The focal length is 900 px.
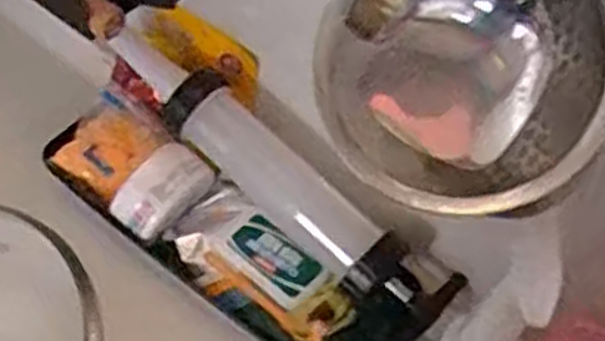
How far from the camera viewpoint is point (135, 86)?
0.834 metres

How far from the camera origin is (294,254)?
0.796 meters

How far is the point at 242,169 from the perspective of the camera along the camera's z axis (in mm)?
820

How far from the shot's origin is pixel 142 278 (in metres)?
0.909

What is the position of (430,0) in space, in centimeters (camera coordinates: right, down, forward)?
(6.4, -8.6, 49.2)

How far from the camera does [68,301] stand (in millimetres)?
690

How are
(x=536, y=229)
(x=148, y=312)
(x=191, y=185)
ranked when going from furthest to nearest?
(x=148, y=312) > (x=191, y=185) > (x=536, y=229)

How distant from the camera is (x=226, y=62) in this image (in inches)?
32.30

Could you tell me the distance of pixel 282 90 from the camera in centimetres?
80.9

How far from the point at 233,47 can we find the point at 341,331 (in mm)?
264

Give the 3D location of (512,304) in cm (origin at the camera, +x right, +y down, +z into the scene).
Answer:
(13.9, 9.1, 62.7)

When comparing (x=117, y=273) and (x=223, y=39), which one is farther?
(x=117, y=273)

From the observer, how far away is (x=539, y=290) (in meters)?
0.609

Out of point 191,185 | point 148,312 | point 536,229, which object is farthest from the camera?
point 148,312

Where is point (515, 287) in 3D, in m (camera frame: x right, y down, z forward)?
(0.140, 0.079, 0.627)

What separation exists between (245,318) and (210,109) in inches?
7.19

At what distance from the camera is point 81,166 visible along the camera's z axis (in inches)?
31.98

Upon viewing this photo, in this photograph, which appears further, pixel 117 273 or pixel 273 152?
pixel 117 273

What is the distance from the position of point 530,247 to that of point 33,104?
612 millimetres

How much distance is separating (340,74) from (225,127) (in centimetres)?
29.4

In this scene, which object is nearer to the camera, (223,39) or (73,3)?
(73,3)

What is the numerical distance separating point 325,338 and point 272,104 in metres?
0.215

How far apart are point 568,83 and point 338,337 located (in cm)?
30.5
